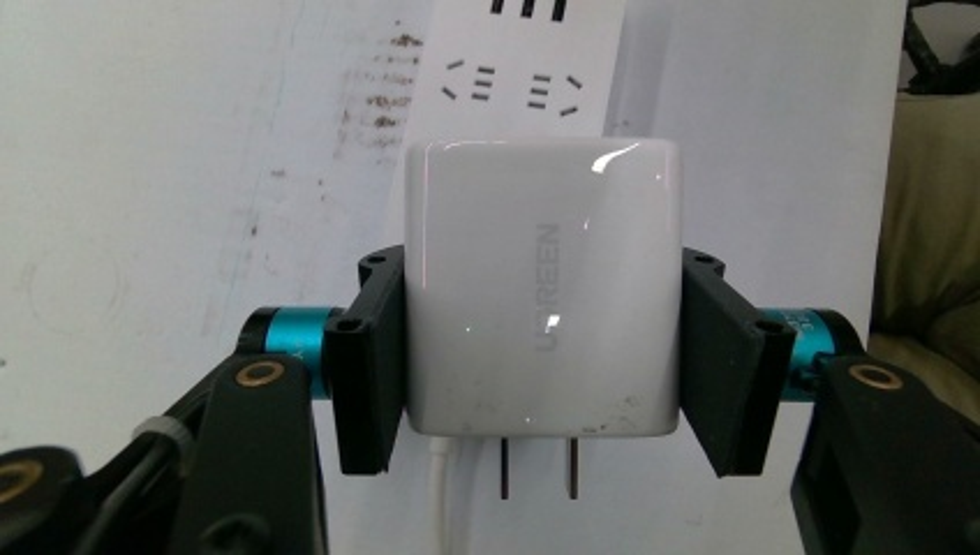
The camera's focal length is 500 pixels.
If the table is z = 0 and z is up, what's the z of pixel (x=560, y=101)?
2.9 centimetres

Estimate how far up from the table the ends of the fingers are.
12.6 centimetres

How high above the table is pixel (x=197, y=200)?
0.0 centimetres

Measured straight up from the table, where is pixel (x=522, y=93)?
2.9 centimetres

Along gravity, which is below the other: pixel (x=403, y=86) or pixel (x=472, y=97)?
pixel (x=403, y=86)

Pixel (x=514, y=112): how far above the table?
2.9 centimetres

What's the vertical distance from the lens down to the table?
23.7 centimetres

